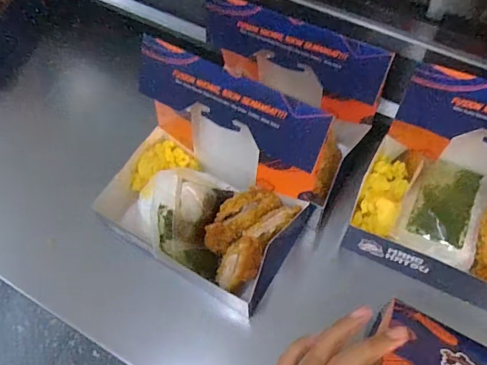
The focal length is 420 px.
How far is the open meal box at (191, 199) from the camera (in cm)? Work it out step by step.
Endpoints: (144, 36), (249, 316)
True span ≈ 27.3 cm
Span in the image = √((249 − 144)² + (316 − 36)²) = 299 px
Depth = focal length × true span ÷ span in the image = 420 × 27.3 ÷ 299 = 38.3 cm
